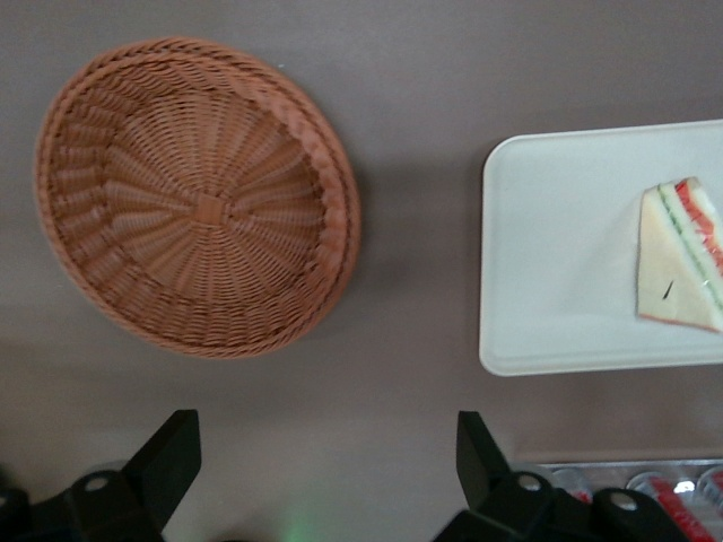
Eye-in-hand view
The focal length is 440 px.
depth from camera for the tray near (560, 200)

approximately 43.7 cm

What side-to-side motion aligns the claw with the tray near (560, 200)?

right by 21.0 cm

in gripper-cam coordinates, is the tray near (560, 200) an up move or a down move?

up

